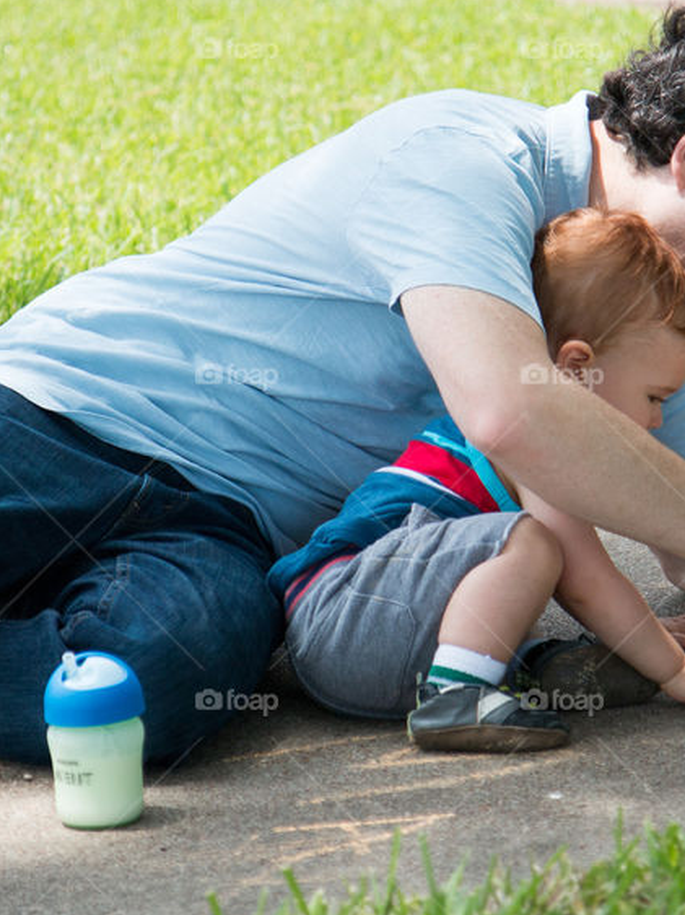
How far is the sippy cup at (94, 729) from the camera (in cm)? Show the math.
Edge pixels: (94, 652), (94, 830)
Actual span ~ 23.2 cm
Span in pixels = 830 - 652 = 178 px
Focal length ~ 1700 px
Depth = focal length * actual span / span in pixels = 1700 * 23.2 / 178 = 221.6 cm
